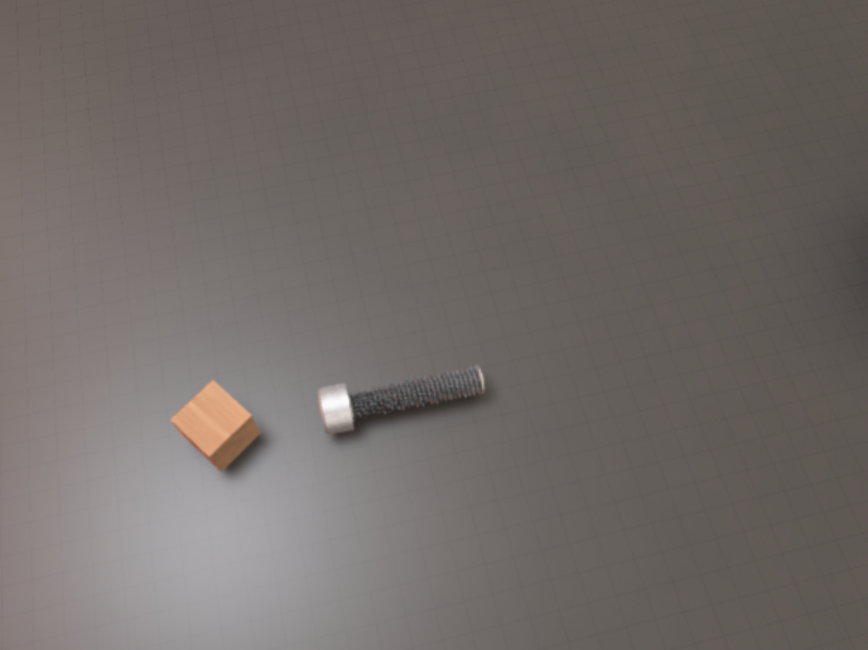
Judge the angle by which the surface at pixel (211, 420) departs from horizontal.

about 0°

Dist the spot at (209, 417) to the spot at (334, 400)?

about 0.05 meters

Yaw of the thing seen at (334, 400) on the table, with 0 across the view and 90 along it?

about 13°

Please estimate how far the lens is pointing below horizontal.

about 65°

